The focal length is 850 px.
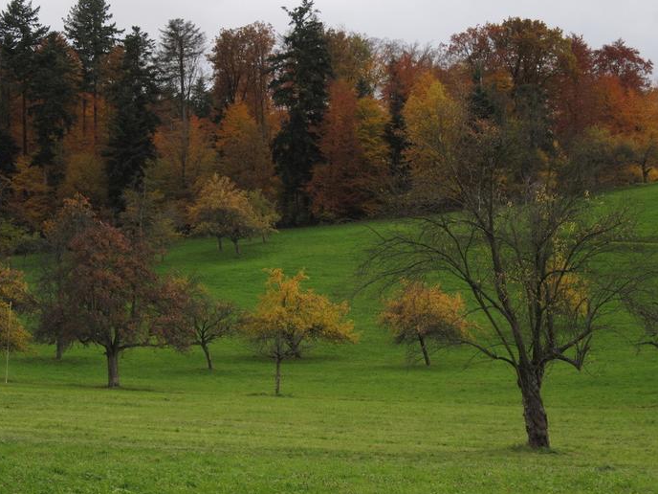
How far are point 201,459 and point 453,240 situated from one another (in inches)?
407

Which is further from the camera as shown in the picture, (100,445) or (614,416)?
(614,416)

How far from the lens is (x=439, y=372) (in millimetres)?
51391

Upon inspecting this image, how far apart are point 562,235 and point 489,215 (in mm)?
4908

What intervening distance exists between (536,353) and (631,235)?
13.7 feet

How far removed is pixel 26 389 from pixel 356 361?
22.5 metres

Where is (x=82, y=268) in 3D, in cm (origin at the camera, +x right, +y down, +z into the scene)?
(-1337, 117, 4636)

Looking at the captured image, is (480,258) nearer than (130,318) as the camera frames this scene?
Yes

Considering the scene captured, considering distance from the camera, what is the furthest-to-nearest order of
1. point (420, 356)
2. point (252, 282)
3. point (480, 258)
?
point (252, 282) → point (420, 356) → point (480, 258)

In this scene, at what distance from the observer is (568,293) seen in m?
25.3

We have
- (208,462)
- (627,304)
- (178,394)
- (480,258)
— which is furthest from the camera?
(178,394)

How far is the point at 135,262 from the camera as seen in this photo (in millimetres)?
47827

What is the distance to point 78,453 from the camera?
15997mm

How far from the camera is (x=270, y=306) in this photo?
5256cm

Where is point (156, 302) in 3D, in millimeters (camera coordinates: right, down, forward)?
(-9659, 3078, 47744)

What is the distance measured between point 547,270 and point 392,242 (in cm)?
543

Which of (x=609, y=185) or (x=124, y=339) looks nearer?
(x=124, y=339)

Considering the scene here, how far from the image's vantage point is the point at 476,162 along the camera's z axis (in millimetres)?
23415

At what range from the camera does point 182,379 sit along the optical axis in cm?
5022

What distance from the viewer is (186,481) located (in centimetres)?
1299

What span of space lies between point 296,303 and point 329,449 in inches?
1319

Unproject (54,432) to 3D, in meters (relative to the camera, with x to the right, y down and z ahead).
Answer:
(-6.94, 4.67, 21.59)

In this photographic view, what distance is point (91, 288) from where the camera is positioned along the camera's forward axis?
45738 millimetres
